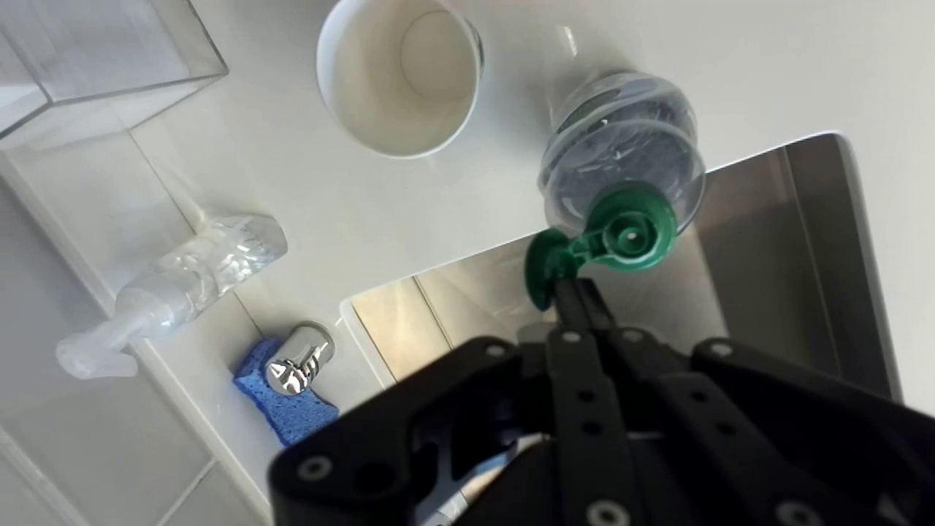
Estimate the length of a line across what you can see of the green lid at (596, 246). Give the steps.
True span ~ 5.4 cm
Edges: (526, 281), (671, 209)
Span in pixels = sqrt((671 - 526)**2 + (281 - 209)**2) = 162 px
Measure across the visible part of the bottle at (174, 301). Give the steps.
True span ~ 4.7 cm
Edges: (148, 268), (190, 320)
Span in pixels = sqrt((190 - 148)**2 + (320 - 268)**2) = 67 px
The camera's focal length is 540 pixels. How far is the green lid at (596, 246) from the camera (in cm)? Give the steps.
Depth = focal length * true span / span in pixels = 540 * 5.4 / 162 = 18.0 cm
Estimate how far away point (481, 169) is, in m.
0.41
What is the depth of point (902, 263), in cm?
38.2
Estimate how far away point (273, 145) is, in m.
0.43
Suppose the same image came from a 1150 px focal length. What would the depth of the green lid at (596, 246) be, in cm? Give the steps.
Depth = focal length * true span / span in pixels = 1150 * 5.4 / 162 = 38.3 cm
